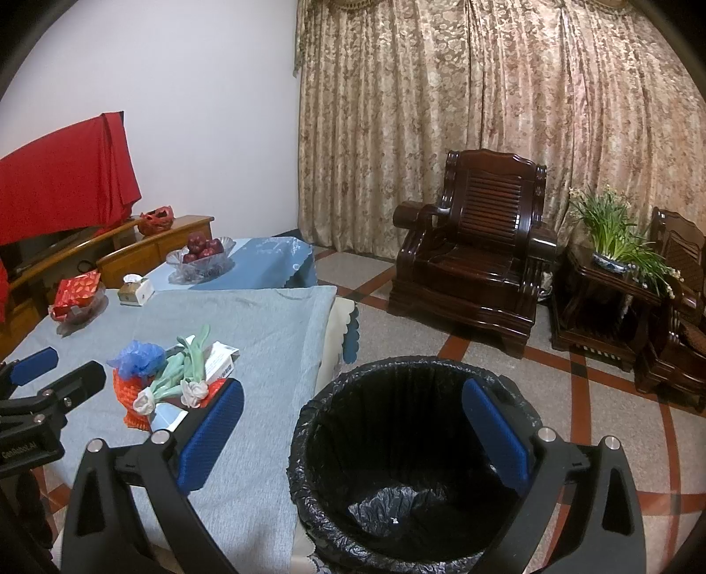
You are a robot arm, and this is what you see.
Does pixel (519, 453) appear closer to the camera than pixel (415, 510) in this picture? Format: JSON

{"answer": true}

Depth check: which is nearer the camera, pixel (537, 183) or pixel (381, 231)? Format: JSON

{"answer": "pixel (537, 183)"}

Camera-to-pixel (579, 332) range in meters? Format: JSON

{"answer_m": 1.1}

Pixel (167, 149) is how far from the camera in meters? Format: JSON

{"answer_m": 1.4}

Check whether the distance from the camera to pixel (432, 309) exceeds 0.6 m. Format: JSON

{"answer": true}

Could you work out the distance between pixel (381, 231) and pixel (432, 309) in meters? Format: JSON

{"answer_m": 1.2}

